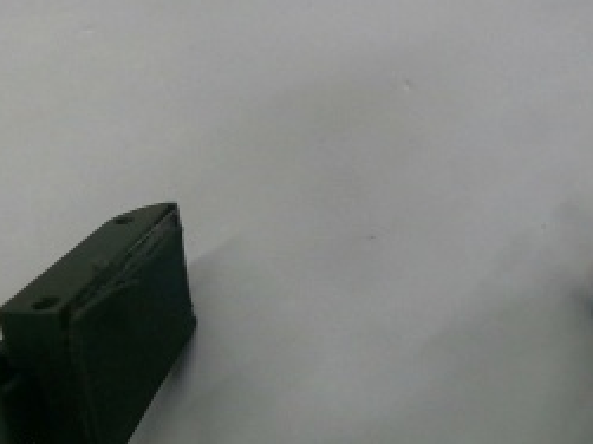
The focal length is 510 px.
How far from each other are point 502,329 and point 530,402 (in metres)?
0.014

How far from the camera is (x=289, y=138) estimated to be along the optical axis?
0.121 metres

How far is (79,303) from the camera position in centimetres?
6.6

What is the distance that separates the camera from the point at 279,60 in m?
0.131

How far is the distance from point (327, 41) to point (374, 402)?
8.9cm

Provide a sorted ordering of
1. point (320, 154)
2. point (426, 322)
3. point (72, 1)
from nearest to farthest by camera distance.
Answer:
point (426, 322), point (320, 154), point (72, 1)

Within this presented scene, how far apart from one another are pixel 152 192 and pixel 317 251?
0.129 ft

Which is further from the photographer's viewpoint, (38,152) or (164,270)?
(38,152)

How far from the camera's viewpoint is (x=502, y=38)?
0.129 m

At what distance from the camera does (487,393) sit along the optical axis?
0.091 metres

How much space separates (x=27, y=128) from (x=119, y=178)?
1.07 inches

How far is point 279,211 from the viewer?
112mm

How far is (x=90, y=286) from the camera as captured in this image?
0.069 meters

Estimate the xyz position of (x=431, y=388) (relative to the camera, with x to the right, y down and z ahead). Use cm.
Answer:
(2.5, 3.1, 9.2)

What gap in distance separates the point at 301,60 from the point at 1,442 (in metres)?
0.104

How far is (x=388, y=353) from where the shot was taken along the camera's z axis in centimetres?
9.6

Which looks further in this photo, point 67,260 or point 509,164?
point 509,164

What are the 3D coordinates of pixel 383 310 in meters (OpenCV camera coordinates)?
(0.018, 0.018, 0.100)

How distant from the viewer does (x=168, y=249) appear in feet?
0.280

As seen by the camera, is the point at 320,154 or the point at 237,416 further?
the point at 320,154

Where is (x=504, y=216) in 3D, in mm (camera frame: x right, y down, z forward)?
(45, -1, 106)

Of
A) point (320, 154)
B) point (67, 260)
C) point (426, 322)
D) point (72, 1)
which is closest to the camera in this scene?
point (67, 260)
